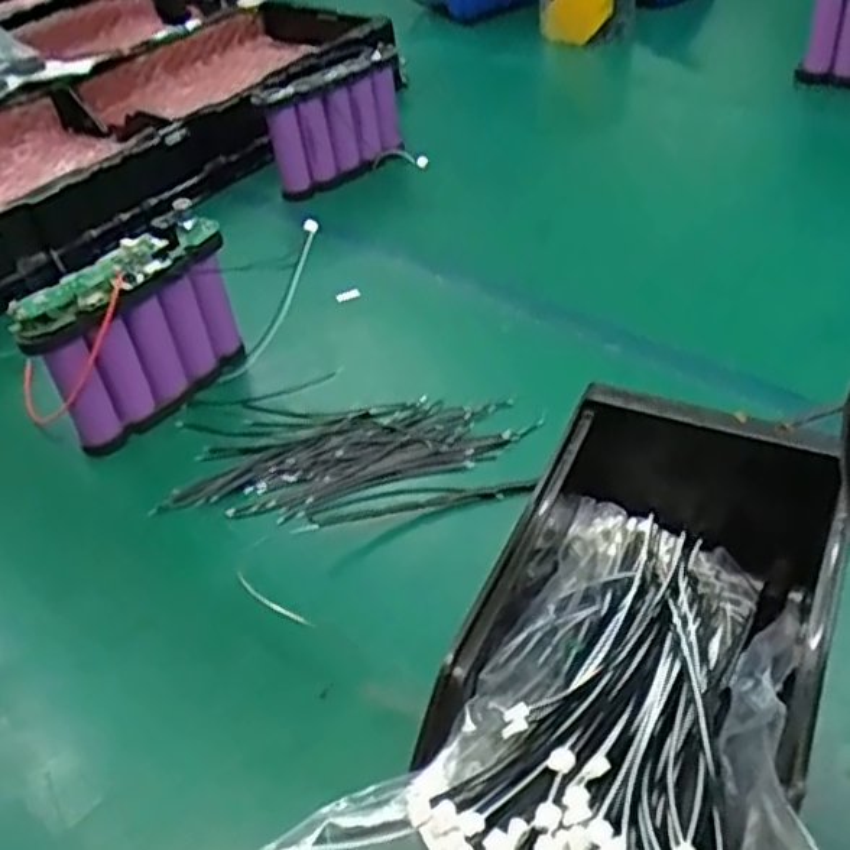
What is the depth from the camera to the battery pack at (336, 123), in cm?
66.1
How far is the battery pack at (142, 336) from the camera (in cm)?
47.0
